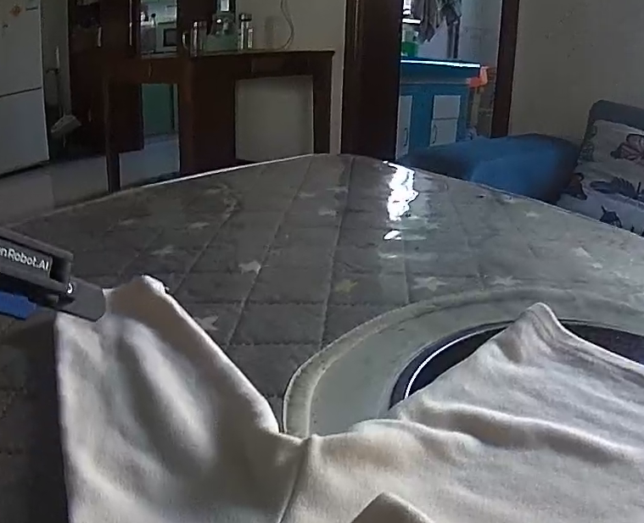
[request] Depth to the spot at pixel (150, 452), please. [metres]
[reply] 0.261
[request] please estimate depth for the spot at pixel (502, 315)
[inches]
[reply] 15.9
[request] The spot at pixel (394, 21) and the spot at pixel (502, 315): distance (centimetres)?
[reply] 271.2
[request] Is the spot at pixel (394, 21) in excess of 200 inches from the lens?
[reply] No.
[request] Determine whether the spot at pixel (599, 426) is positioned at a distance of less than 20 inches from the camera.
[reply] Yes.
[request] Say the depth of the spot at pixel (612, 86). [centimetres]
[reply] 196.1
